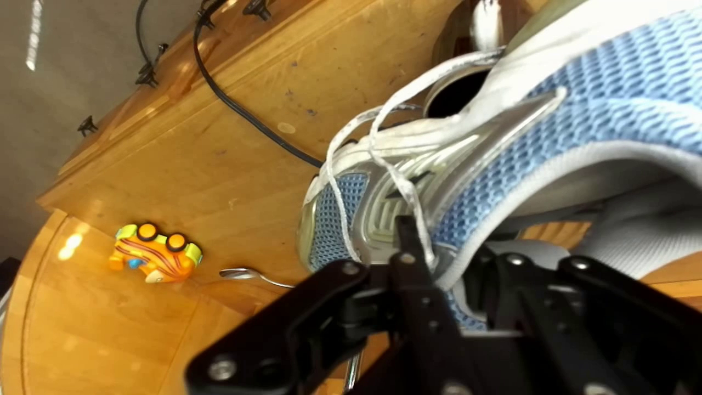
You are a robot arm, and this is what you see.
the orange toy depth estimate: 23 inches
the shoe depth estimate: 5 inches
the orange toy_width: 3 inches
